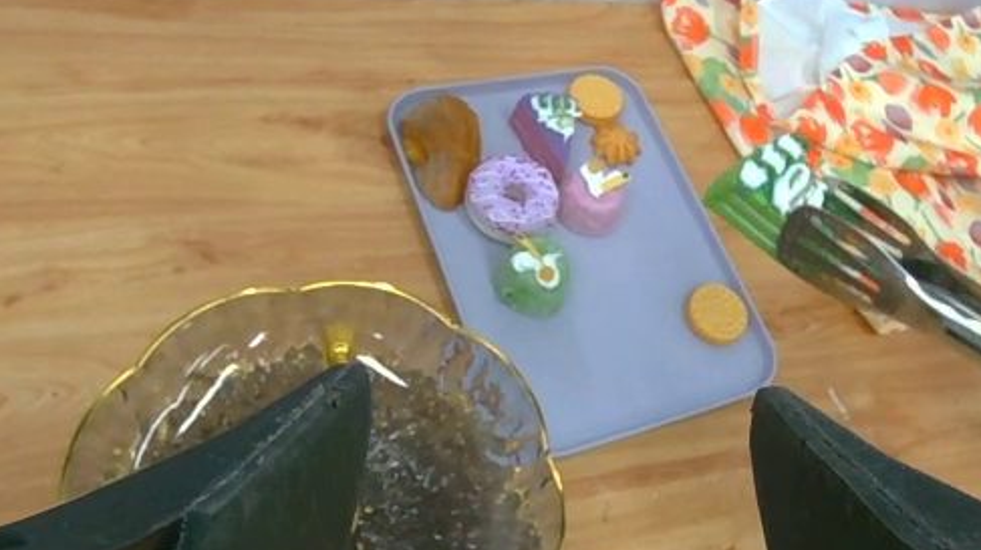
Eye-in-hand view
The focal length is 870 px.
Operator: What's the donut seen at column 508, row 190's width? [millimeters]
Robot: 67 millimeters
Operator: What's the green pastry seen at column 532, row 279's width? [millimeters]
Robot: 50 millimeters
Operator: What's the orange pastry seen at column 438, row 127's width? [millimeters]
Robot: 55 millimeters
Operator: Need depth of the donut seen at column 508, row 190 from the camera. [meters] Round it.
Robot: 0.64 meters
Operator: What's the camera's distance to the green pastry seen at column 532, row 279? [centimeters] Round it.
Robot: 59 centimeters
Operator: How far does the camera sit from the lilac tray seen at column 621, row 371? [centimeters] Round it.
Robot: 61 centimeters
